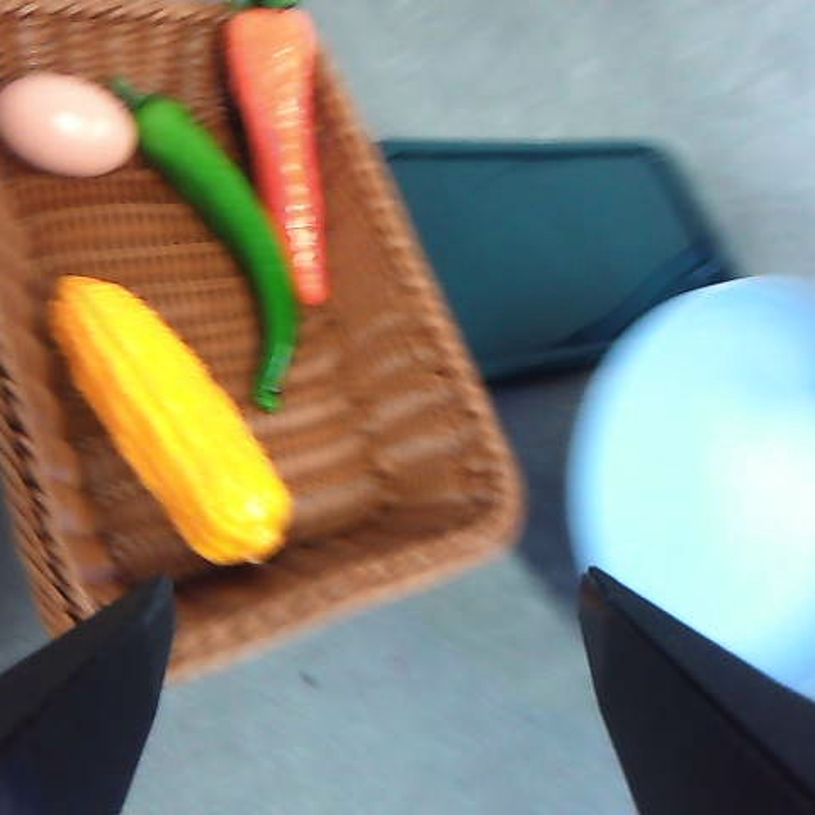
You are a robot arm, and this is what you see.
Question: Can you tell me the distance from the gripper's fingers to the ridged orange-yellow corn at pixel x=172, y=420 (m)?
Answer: About 0.19 metres from the ridged orange-yellow corn at pixel x=172, y=420.

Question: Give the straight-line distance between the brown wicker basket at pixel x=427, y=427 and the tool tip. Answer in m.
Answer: The fingertips are 0.24 metres from the brown wicker basket at pixel x=427, y=427.

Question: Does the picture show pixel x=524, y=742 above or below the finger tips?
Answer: In the picture, pixel x=524, y=742 is below the finger tips.

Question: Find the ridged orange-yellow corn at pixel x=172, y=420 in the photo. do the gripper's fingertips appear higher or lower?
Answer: In the photo, the gripper's fingertips appear lower than the ridged orange-yellow corn at pixel x=172, y=420.

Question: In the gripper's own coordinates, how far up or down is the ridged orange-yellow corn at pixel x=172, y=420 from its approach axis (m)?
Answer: In the gripper's own frame, the vertical correction needed to align with the ridged orange-yellow corn at pixel x=172, y=420 is 0.04 metres down.

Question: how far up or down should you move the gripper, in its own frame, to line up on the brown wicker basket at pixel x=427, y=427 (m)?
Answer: The up/down offset of the brown wicker basket at pixel x=427, y=427 from the tool axis, in the gripper frame, is 0.06 metres down.

